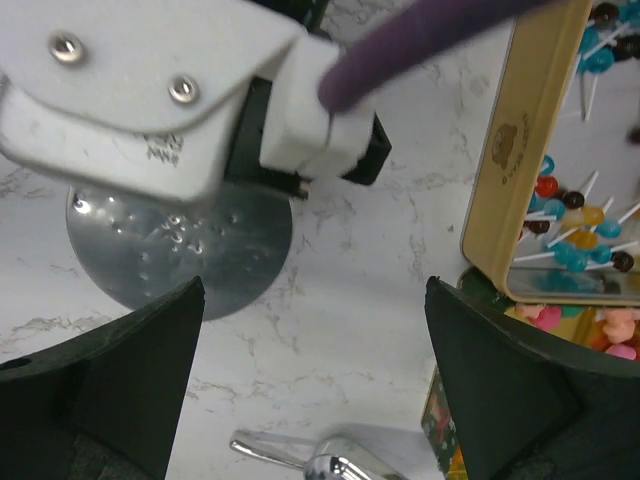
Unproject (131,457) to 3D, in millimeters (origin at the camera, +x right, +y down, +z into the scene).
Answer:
(-45, 52, 93)

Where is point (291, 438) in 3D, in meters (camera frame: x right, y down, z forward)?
(-0.024, 0.174, 0.343)

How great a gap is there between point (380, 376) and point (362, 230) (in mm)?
134

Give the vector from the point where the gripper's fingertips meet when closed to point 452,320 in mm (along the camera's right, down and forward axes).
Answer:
(44, 4, -26)

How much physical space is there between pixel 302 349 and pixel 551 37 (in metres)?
0.257

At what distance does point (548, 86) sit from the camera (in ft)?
0.669

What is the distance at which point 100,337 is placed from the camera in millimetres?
94

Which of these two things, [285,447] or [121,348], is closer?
[121,348]

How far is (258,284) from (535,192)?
0.208m

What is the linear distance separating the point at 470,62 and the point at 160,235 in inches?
8.26

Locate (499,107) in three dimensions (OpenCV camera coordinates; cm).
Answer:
(11.5, -8.5, 24.7)

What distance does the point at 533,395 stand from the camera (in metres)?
0.077

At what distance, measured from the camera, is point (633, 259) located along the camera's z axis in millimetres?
292

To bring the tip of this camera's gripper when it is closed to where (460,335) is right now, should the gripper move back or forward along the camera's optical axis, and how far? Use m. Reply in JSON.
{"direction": "back", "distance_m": 0.033}

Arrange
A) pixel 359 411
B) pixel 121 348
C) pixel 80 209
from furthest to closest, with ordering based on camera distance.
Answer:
pixel 359 411
pixel 80 209
pixel 121 348

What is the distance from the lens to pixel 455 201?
0.902 feet

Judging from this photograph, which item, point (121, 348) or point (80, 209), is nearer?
point (121, 348)

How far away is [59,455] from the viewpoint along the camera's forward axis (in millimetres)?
68

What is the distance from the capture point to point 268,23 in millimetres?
75

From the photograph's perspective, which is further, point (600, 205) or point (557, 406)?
point (600, 205)

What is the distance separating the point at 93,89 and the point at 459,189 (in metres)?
0.247

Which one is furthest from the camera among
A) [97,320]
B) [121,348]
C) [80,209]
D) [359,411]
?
[359,411]

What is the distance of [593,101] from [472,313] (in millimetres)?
230

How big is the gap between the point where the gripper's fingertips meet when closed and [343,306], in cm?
15.3

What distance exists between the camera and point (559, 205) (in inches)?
10.52

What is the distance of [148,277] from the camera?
159 mm

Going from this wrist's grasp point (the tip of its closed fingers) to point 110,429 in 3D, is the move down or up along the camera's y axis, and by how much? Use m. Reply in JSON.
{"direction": "down", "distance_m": 0.020}
